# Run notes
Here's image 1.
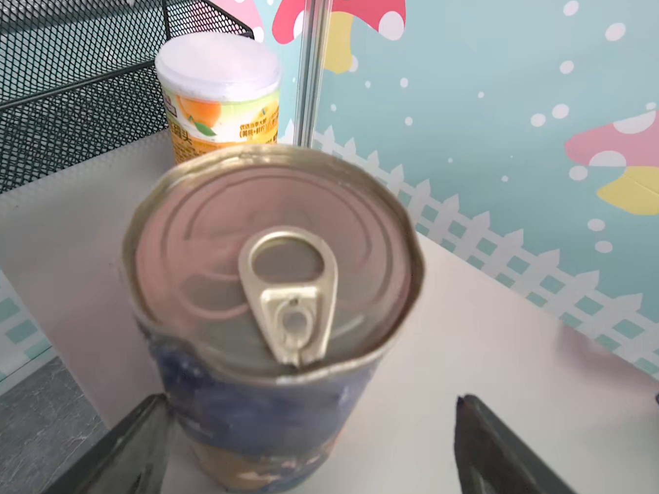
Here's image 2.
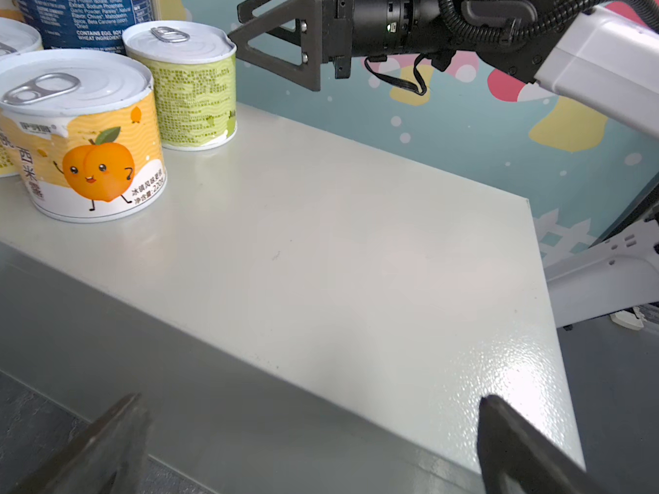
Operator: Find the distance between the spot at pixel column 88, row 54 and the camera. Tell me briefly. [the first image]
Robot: 13.1 inches from the camera.
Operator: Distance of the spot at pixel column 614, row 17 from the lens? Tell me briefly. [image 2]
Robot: 9.4 inches, roughly.
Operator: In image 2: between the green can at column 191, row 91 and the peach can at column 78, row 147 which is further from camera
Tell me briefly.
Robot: Farther: the green can
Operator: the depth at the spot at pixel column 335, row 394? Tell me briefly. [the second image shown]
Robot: Maybe 5.6 inches.
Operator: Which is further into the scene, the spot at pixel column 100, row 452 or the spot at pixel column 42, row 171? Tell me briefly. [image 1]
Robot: Looks like the spot at pixel column 42, row 171.
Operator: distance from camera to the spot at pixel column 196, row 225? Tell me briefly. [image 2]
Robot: Approximately 7.5 inches.
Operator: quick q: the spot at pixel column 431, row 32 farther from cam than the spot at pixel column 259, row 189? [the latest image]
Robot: yep
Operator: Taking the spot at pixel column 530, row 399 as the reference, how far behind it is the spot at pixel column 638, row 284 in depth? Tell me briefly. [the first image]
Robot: The spot at pixel column 638, row 284 is 13.9 inches farther back.
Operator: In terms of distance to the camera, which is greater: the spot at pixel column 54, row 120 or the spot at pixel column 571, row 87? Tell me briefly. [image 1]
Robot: It would be the spot at pixel column 571, row 87.
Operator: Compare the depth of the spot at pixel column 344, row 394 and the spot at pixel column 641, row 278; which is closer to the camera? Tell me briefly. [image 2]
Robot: I'd say the spot at pixel column 344, row 394.
